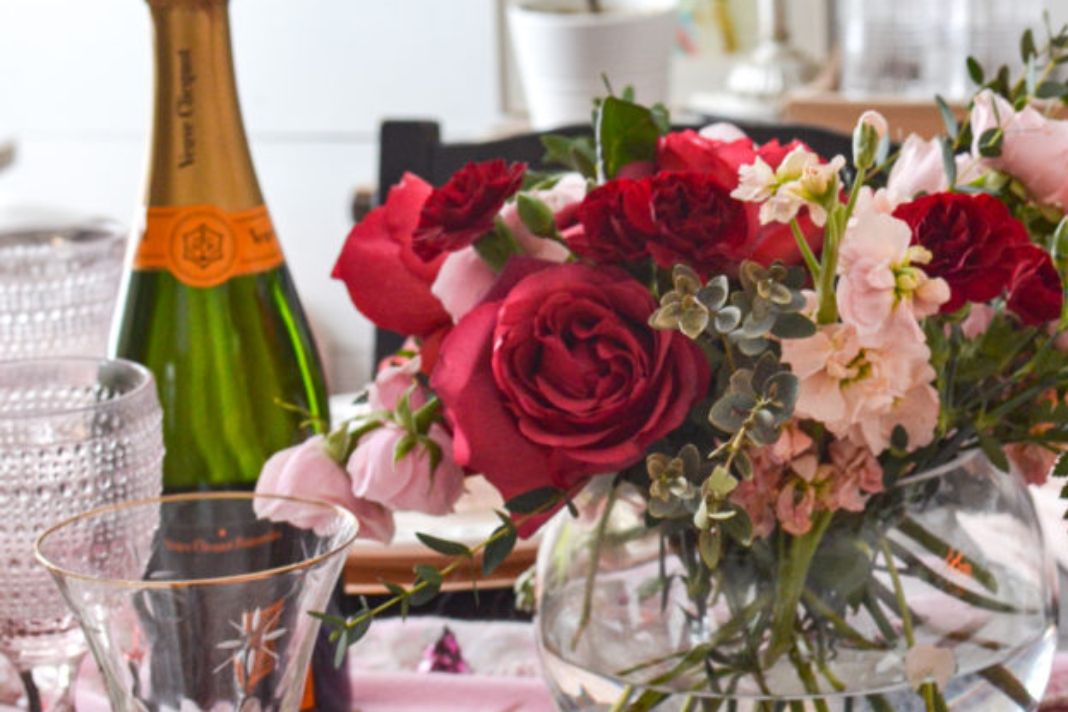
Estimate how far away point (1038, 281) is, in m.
0.558
